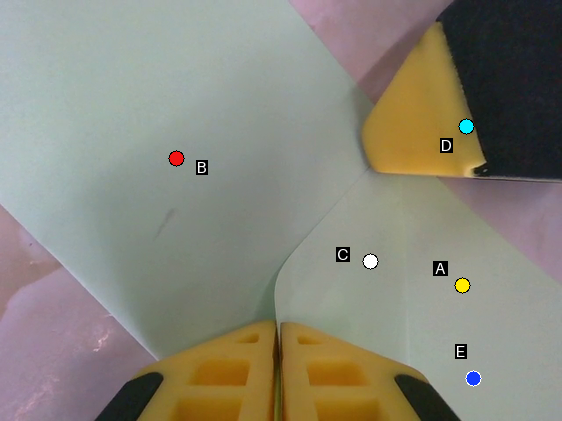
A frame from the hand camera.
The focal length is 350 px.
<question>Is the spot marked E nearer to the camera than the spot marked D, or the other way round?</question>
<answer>spot marked D</answer>
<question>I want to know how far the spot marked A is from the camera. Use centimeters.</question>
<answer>11.4</answer>
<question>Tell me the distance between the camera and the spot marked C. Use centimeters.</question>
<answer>10.6</answer>
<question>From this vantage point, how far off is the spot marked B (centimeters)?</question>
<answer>9.4</answer>
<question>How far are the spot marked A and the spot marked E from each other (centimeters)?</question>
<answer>3.0</answer>
